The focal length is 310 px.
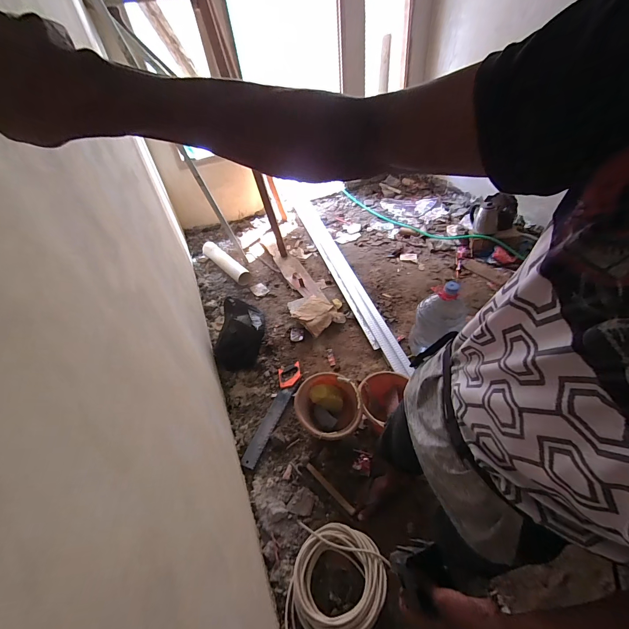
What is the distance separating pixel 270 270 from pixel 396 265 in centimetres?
93.6

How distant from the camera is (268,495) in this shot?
4.096 ft

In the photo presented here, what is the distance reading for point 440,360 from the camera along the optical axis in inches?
21.32

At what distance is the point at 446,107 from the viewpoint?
10.34 inches

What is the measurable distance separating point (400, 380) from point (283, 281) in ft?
3.955

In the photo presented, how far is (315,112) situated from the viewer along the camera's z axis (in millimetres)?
281

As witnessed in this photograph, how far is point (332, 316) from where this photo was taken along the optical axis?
1.931 metres

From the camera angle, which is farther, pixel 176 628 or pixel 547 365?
pixel 176 628

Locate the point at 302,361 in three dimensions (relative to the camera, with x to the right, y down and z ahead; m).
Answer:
(-0.071, 0.268, 1.783)

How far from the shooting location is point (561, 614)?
1.190 ft

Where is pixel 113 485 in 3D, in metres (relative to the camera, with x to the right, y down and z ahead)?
(-0.246, 0.209, 0.383)

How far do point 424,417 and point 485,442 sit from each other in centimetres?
14.6

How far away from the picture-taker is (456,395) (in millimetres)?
436

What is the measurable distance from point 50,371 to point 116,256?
1.536 feet

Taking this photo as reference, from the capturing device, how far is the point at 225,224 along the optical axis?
2696 mm

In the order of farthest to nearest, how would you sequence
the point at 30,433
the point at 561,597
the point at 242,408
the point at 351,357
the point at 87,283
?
1. the point at 351,357
2. the point at 242,408
3. the point at 561,597
4. the point at 87,283
5. the point at 30,433

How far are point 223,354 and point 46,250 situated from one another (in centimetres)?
138.9

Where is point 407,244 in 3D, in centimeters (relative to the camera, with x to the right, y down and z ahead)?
(73.4, -55.7, 248.3)

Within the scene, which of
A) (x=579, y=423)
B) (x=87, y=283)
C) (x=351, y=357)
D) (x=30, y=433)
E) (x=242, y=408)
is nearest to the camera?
(x=579, y=423)

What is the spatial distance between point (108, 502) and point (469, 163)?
0.522 m

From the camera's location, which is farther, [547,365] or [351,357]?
[351,357]

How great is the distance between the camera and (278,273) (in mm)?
2347

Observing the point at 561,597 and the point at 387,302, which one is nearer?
the point at 561,597
